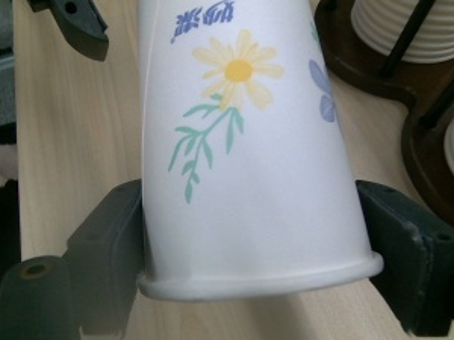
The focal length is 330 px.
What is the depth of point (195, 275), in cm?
6.0
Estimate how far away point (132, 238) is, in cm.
7.2
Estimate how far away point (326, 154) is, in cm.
6.6
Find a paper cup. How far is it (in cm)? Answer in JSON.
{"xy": [256, 233], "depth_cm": 5.9}
